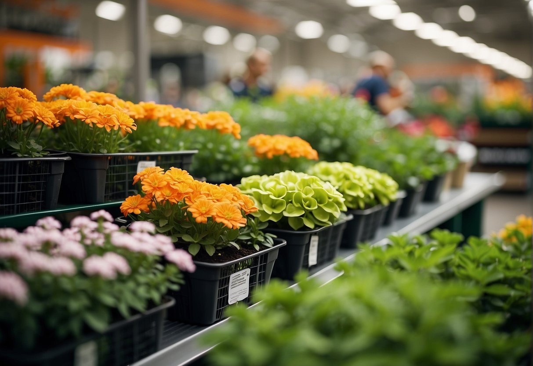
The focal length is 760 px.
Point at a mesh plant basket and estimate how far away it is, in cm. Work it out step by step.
Position in the image: (113, 173)
Edges: (62, 187), (197, 151)
Size in the image = √((197 − 62)² + (187 − 151)²) = 140 px
Real size ≈ 24.9 cm
Distance from the camera = focal length × real size / size in the image = 760 × 24.9 / 140 = 135.2 cm
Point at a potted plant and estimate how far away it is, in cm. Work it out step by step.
Position in the image: (207, 239)
Edges: (154, 167), (247, 300)
Size in the image = √((247 − 154)² + (300 − 167)²) = 162 px
Real size ≈ 26.2 cm
Distance from the camera = focal length × real size / size in the image = 760 × 26.2 / 162 = 122.9 cm
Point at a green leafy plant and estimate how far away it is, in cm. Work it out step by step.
Position in the image: (293, 199)
Edges: (237, 185), (346, 209)
Size in the image = √((346 − 237)² + (209 − 185)²) = 112 px
Real size ≈ 20.6 cm
Distance from the camera = focal length × real size / size in the image = 760 × 20.6 / 112 = 139.8 cm
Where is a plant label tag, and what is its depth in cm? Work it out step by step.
Position in the image: (239, 286)
Edges: (230, 305), (246, 268)
Size in the image = √((246 − 230)² + (305 − 268)²) = 40 px
Real size ≈ 6.5 cm
Distance from the camera = focal length × real size / size in the image = 760 × 6.5 / 40 = 123.5 cm
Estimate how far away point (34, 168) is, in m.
1.226
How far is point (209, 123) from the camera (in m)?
1.541
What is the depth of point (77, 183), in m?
1.323
